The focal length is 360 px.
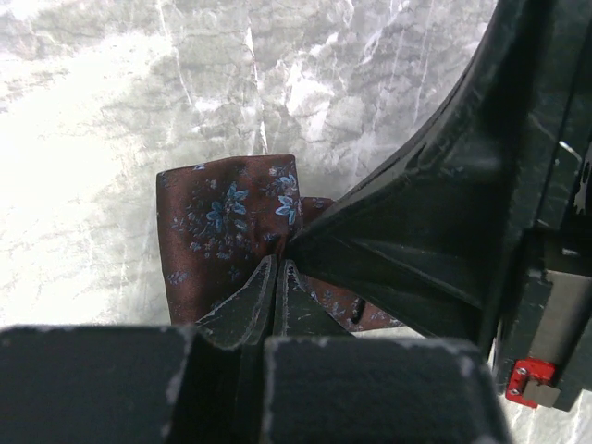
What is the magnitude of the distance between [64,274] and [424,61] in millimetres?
199

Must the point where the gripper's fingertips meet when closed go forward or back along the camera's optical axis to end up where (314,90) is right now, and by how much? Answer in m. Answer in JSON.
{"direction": "forward", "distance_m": 0.022}

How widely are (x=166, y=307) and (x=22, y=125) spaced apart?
0.09 metres

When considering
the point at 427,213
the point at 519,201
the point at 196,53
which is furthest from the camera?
the point at 196,53

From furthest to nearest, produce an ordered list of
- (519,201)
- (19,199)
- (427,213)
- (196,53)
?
(196,53)
(19,199)
(427,213)
(519,201)

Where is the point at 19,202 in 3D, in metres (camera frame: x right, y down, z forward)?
(-0.100, -0.008, 0.130)

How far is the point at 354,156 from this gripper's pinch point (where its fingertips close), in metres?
0.07

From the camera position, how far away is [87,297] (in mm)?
140

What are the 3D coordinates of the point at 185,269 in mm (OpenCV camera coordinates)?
(-40, 17, 134)

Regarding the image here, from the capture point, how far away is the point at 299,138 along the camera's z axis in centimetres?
17.0

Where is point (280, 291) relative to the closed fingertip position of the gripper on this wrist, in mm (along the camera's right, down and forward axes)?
(2, 2, -43)

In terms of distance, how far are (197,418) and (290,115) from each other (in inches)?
5.73

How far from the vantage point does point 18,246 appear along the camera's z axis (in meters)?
0.13

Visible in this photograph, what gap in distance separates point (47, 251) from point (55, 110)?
52 mm

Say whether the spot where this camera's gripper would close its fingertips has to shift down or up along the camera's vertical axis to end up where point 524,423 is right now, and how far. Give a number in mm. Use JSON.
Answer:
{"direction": "down", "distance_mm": 119}

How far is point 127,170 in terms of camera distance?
14.3 cm

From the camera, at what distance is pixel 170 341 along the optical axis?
0.03 meters

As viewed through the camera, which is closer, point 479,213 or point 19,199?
point 479,213

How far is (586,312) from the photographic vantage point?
0.238ft

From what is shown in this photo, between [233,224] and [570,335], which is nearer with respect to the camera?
[570,335]

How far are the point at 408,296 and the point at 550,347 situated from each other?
1.86 inches

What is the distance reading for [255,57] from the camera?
0.523 feet

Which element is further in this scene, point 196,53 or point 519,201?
point 196,53

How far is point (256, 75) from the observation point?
160 mm

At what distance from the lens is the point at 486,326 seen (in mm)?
98

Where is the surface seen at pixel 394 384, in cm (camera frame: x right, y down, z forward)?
(0.9, 1.4, 3.1)

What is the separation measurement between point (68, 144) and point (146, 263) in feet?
0.17
